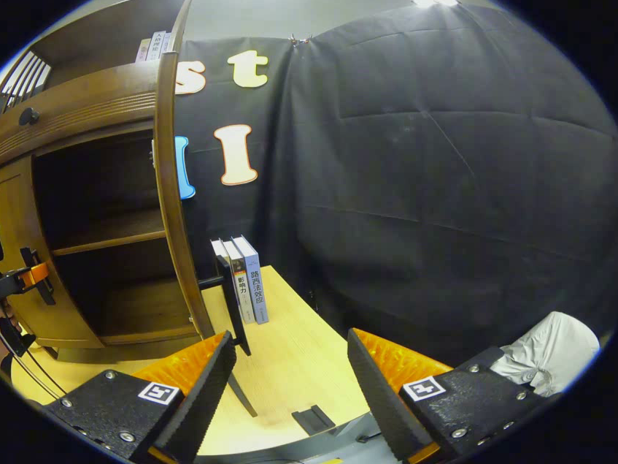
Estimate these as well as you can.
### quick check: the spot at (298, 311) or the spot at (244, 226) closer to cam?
The spot at (298, 311).

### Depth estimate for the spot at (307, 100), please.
89.7 centimeters.

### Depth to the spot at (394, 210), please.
69.9 centimeters.

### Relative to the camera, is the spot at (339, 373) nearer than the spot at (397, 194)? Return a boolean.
True

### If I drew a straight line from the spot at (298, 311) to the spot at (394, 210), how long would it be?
45.8 centimeters.

